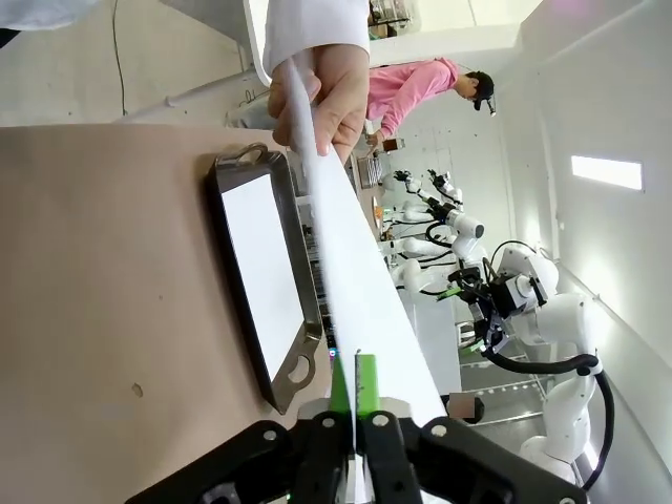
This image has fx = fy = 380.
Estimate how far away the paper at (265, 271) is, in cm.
64.0
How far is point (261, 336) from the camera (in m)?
0.561
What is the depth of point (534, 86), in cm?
333.0
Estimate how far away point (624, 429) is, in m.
2.209
